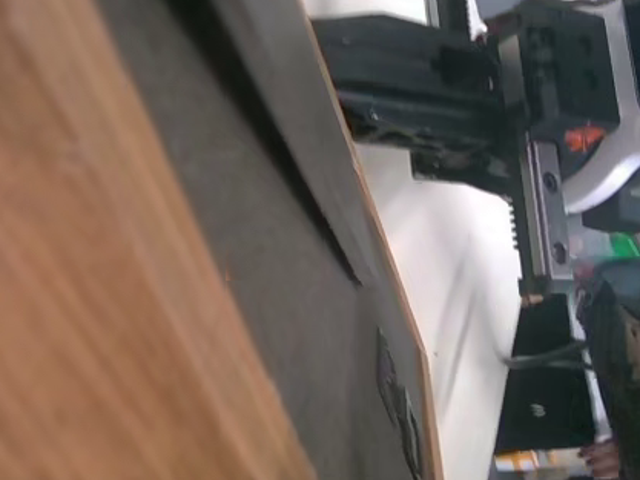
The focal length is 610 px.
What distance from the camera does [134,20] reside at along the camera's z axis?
6.6cm

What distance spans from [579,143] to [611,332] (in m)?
0.094

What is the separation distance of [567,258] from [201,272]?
125 mm

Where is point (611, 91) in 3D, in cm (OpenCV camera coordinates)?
(8.1, -4.1, 16.8)

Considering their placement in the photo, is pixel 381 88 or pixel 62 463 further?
pixel 381 88

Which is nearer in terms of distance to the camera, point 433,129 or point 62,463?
point 62,463

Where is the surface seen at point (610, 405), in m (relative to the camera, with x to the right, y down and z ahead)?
(0.043, 0.025, 0.088)

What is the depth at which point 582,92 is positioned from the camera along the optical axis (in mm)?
162

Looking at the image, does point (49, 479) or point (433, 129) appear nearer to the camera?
point (49, 479)

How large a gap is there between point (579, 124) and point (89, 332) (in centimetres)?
14.8

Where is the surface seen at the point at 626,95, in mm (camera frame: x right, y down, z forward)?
(85, -40, 168)

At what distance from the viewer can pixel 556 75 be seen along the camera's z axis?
6.33 inches

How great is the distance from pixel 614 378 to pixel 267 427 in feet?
0.182

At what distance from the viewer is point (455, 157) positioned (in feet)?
0.613

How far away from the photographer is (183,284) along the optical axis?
0.182 ft

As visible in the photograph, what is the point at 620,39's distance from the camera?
170 millimetres

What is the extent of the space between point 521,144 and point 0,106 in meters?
0.143

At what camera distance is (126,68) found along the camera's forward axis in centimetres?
6.0

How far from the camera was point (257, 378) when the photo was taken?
61 mm

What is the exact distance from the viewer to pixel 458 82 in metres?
0.169
